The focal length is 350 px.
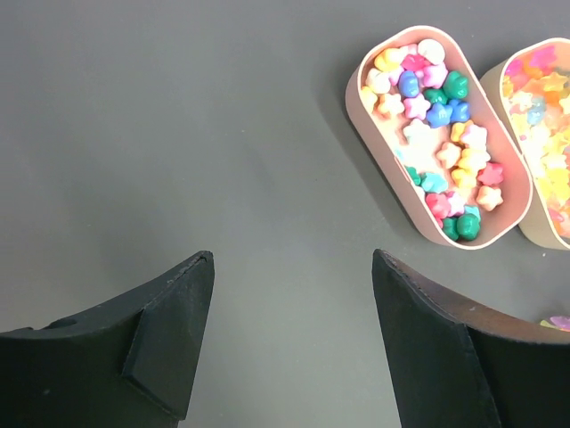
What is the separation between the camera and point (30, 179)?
0.902 feet

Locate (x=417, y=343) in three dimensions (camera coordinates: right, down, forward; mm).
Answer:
(35, 35, 95)

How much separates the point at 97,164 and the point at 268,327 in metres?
0.20

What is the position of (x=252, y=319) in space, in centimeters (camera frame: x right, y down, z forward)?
(-3.2, 9.1, 30.1)

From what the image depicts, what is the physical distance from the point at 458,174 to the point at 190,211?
0.24m

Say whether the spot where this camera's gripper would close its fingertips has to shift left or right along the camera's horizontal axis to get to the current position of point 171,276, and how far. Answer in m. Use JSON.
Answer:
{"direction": "left", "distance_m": 0.039}

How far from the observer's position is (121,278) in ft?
0.94

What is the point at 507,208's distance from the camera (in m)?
0.32

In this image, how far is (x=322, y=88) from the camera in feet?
1.03

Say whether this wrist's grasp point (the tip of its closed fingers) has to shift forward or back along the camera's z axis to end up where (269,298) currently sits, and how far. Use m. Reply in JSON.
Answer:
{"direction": "forward", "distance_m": 0.155}

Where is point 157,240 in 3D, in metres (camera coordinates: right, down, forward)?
(-0.111, 0.021, 0.290)

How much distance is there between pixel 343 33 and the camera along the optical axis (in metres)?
0.32

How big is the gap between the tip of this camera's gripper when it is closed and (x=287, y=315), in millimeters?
172

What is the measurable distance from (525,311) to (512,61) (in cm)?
24.1

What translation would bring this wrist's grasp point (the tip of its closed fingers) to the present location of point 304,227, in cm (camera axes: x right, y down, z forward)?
(1.2, -0.7, 16.1)

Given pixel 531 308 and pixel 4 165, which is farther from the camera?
pixel 531 308

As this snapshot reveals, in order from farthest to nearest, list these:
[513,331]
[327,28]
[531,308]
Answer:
[531,308] → [327,28] → [513,331]

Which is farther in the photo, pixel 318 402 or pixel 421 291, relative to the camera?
pixel 318 402

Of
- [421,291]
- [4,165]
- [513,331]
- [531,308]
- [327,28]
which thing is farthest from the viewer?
[531,308]

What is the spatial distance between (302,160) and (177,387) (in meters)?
0.23

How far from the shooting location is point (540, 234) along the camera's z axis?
320 mm

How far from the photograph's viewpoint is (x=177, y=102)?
294 millimetres

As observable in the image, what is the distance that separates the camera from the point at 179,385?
4.18 inches

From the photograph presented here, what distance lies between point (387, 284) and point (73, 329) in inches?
3.75

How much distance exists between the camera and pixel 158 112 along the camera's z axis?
0.955ft

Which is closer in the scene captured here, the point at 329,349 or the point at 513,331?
the point at 513,331

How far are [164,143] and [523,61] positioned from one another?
33.7 cm
